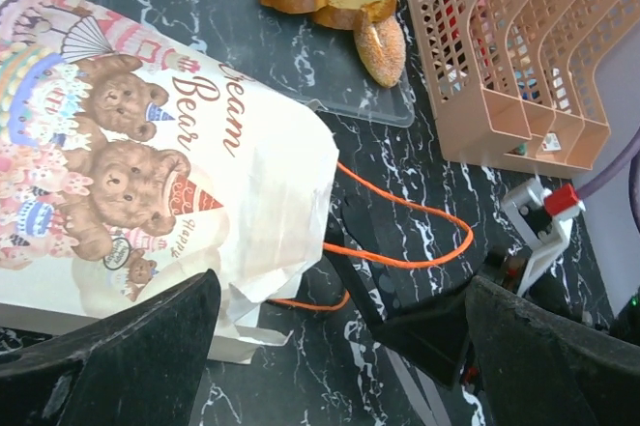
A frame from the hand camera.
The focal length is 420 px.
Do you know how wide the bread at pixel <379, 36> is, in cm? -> 6.1 cm
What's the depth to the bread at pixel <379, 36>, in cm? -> 53.0 cm
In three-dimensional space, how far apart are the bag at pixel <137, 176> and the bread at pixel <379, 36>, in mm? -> 388 mm
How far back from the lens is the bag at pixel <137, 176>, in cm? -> 25.6 cm
